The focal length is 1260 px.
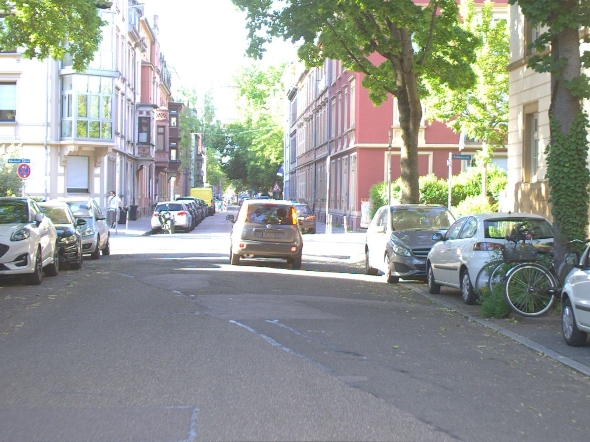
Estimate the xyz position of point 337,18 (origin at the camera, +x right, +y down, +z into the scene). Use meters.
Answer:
(0.99, -4.70, 29.46)

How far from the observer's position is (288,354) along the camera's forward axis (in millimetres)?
12309

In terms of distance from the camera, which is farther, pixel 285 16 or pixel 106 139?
pixel 106 139

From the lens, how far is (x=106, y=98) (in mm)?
61326

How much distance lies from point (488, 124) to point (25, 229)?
2953 centimetres

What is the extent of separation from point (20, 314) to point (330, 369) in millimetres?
6313

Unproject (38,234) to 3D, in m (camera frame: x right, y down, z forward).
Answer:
(-4.34, 0.23, 21.41)

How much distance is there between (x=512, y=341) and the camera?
1483 cm

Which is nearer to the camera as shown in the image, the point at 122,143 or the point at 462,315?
the point at 462,315

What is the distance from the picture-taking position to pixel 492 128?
162ft

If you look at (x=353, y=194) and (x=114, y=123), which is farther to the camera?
(x=353, y=194)

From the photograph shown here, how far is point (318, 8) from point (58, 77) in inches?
1195

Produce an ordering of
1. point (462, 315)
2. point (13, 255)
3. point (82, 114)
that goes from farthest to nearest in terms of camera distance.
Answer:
point (82, 114)
point (13, 255)
point (462, 315)

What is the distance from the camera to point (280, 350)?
1255cm

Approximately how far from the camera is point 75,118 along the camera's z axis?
59.7m

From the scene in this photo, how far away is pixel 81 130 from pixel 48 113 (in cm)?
173

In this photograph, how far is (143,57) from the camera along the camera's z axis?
79.2 meters

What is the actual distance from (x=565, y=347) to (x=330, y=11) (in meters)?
20.9

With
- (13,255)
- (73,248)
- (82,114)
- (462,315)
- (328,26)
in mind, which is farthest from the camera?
(82,114)

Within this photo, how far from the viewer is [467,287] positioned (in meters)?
20.3

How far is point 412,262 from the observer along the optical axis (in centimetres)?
2495

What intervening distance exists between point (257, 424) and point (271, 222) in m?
19.7

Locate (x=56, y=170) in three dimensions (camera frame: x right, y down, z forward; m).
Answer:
(-11.29, -2.37, 59.98)
